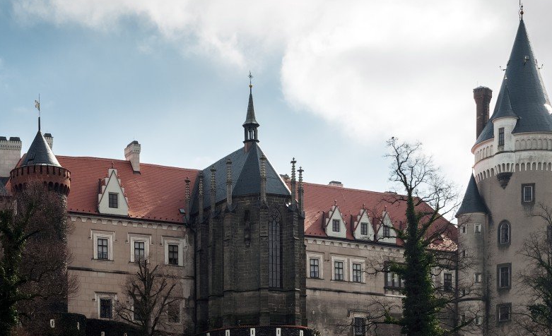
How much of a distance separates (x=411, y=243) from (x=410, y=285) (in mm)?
2294

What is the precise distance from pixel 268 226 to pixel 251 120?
26.2 feet

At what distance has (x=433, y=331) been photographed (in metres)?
68.3

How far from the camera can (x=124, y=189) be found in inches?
3101

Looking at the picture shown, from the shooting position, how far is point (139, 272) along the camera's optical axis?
70.6 m

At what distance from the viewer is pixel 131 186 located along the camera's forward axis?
79696mm

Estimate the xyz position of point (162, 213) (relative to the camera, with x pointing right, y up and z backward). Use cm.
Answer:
(-664, -266, -7824)

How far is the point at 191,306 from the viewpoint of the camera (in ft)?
251

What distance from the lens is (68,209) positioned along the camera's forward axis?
7500 cm

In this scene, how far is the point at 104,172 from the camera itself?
7915 centimetres

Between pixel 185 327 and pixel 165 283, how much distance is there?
5579 millimetres

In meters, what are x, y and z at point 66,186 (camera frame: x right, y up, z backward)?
(-11.44, -1.02, -73.08)

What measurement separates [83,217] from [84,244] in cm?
153

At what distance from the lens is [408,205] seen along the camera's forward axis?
7116 centimetres

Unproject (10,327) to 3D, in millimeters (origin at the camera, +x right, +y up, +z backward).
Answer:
(-11592, -6983, -58420)

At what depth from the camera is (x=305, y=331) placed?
68912 mm

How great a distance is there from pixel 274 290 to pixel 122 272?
925cm

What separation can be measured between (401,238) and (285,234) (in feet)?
25.1
